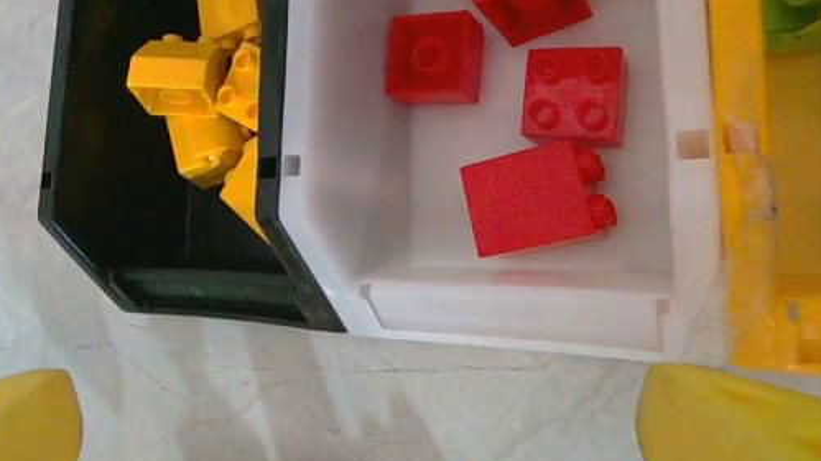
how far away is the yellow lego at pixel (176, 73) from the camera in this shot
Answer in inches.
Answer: 10.2 in from the camera.
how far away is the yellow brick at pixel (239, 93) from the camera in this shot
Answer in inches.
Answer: 10.5 in from the camera.
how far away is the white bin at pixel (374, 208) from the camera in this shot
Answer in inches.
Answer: 9.3 in from the camera.
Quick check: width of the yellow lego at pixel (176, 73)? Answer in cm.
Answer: Around 3.5 cm, I'd say.
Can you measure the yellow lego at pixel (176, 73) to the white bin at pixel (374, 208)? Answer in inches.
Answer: About 3.8 in apart.
